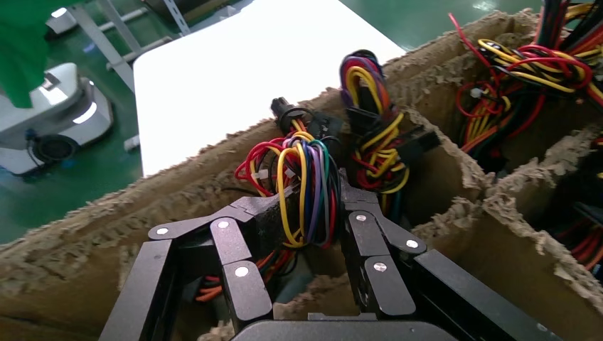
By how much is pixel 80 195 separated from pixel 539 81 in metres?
1.900

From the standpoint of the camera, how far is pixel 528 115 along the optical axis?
18.9 cm

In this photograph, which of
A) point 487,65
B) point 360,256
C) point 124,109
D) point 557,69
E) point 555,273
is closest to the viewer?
point 360,256

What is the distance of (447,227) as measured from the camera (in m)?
0.158

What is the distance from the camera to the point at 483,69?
210 millimetres

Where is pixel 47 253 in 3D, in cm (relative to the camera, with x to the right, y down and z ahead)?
(-14.5, 4.5, 17.4)

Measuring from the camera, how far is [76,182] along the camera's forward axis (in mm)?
1631

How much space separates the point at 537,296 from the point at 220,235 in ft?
0.482

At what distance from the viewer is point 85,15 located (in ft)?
3.862

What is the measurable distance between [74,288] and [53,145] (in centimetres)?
186.9

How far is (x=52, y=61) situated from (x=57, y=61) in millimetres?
67

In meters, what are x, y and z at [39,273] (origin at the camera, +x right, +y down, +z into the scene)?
(-0.154, 0.058, 0.178)

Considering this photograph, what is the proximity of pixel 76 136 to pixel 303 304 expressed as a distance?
1.978 metres

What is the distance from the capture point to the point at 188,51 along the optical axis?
33.80 inches

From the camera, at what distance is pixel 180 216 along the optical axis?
0.192 meters

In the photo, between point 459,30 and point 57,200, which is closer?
point 459,30

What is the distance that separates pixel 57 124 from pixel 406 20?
202.5cm

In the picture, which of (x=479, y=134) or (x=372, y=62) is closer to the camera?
(x=372, y=62)

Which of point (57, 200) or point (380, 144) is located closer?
point (380, 144)

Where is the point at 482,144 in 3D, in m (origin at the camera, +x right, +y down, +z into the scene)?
(0.124, -0.020, 0.213)

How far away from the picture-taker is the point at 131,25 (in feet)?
8.718

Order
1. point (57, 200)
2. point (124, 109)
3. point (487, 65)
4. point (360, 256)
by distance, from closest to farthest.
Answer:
point (360, 256) → point (487, 65) → point (57, 200) → point (124, 109)

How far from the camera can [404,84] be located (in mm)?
201
